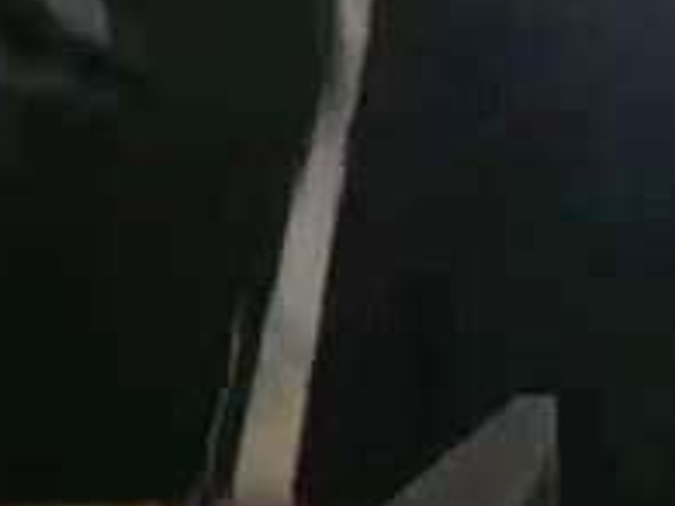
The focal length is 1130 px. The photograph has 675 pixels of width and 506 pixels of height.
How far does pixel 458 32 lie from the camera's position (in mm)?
1450

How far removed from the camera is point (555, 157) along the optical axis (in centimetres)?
155.1

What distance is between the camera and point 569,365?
1.68 metres

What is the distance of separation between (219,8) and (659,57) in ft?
2.05

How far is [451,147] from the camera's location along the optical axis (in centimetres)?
150.3

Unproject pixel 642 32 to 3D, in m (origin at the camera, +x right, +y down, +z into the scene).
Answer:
(0.424, -0.308, 1.520)

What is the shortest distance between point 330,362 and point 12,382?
1.344ft

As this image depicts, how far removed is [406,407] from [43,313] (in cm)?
52.5

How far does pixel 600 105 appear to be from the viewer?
60.69 inches

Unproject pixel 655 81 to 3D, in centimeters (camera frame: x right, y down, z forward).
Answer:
(45.3, -24.5, 155.3)

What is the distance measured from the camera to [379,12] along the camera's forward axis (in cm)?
141.3

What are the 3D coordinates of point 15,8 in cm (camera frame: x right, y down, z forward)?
(-12.1, -9.5, 46.5)

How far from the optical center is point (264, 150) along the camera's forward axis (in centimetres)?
137.1

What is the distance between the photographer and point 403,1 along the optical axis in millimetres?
1418

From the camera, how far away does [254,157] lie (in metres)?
1.37
